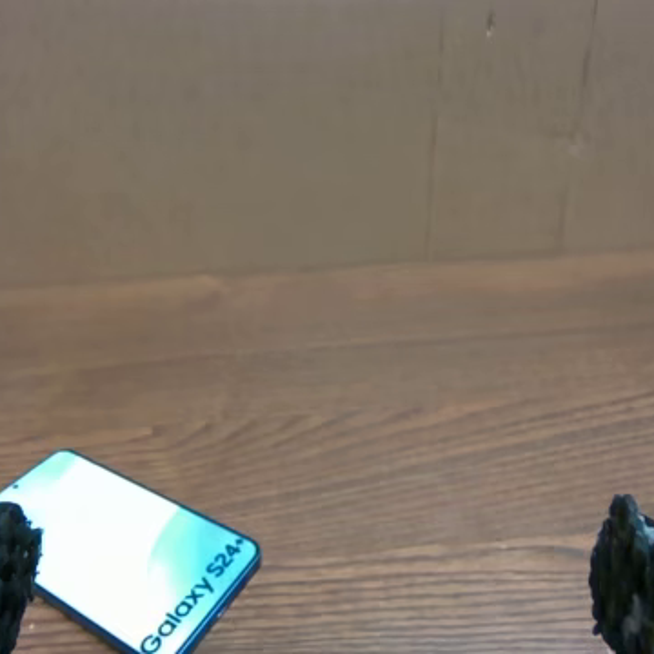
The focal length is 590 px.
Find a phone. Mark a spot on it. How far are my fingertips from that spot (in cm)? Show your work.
Where the fingertips would meet: pixel (317, 537), depth ≈ 9.5 cm
Phone: pixel (146, 565), depth ≈ 29.0 cm
Ahead = object depth − fingertip depth = 29.0 − 9.5 = 19.5 cm
Right of the fingertips ≈ -8.6 cm
Down from the fingertips ≈ 8.3 cm
Distance = √(ahead² + right² + down²) = √(19.5² + (-8.6)² + 8.3²) = 22.9 cm
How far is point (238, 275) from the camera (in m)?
0.624
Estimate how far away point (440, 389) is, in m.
0.428
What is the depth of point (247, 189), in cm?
59.1
